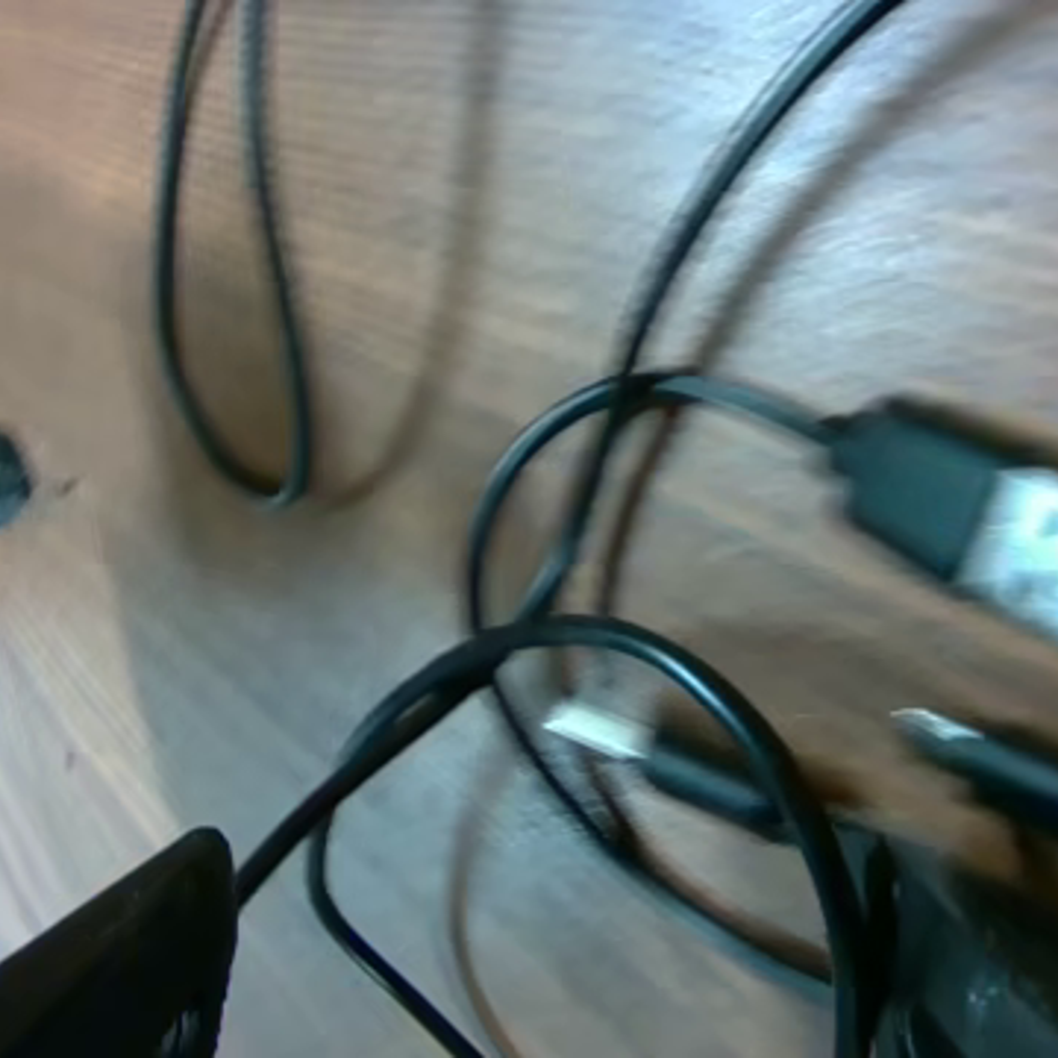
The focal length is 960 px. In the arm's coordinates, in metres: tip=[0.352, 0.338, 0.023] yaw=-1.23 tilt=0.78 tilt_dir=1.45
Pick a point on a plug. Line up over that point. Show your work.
Plug: at (1003, 527)
Going straight down, the gripper lands at: (725, 784)
Error right in the image ≈ 0.034 m
Error up in the image ≈ 0.036 m
Image right, in the arm's axes = (cos(yaw), sin(yaw)) = (cos(-1.23), sin(-1.23)) = (0.334, -0.942)
Image up, in the arm's axes = (-sin(yaw), cos(yaw)) = (0.942, 0.334)
Move = error right × image right + error up × image up = 0.034 × (0.334, -0.942) + 0.036 × (0.942, 0.334) = (0.045, -0.020) m
Goal = tip + move = (0.352, 0.338) + (0.045, -0.020) = (0.397, 0.318) m
Length of the move = √(0.045² + (-0.020)²) = 0.049 m
Lined up to begin with (within 0.02 m)? 0.049 ≥ 0.02, so no
